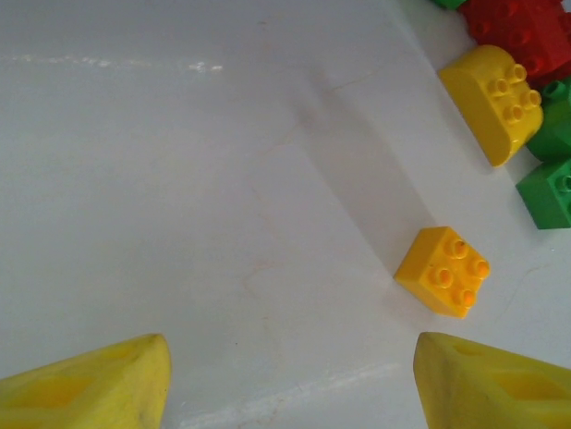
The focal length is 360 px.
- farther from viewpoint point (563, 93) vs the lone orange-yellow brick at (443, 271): point (563, 93)
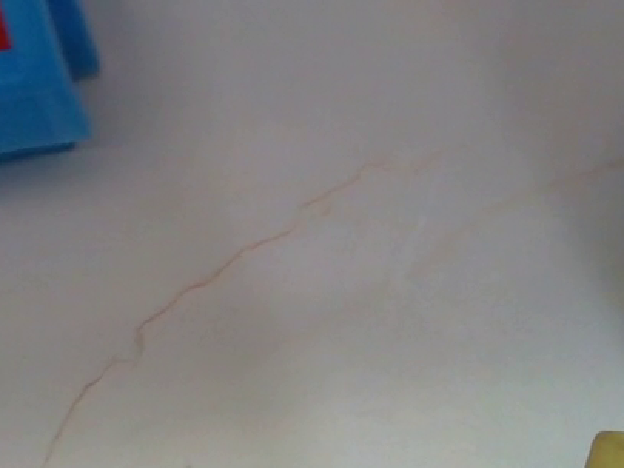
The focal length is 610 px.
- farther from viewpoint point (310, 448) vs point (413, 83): point (413, 83)
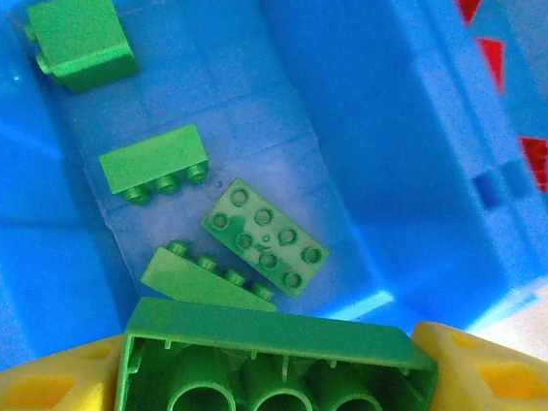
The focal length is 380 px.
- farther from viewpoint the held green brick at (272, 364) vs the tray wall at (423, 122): the tray wall
